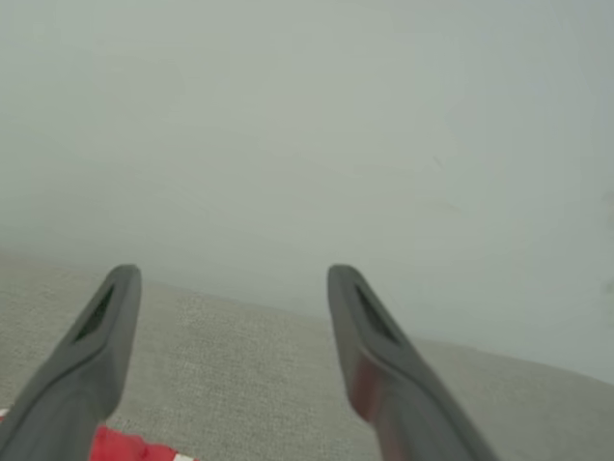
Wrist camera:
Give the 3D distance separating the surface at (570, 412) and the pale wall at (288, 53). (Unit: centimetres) 41.2
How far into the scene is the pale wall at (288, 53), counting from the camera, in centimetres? 51.0
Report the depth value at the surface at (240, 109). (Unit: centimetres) 53.2
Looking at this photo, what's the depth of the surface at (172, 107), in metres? 0.533
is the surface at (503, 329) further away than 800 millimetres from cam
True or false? False
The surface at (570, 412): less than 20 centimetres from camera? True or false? False
